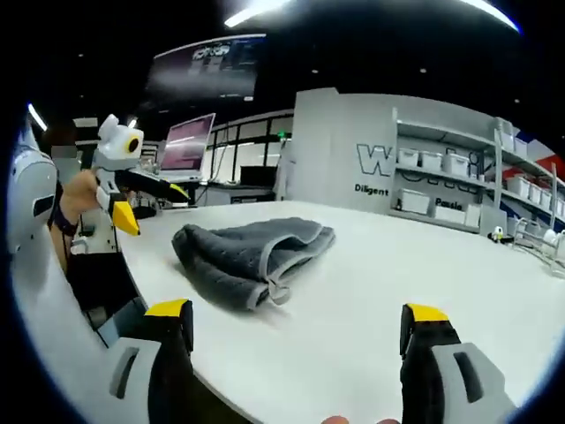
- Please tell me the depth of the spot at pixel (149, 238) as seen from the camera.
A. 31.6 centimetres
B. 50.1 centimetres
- A.
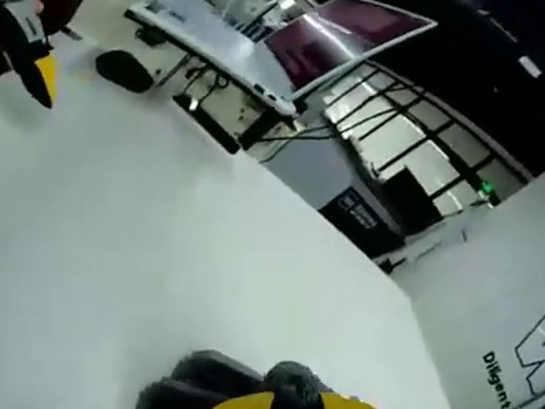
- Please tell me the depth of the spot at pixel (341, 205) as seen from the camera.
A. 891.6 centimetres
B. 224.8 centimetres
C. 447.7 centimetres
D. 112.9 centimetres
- B.
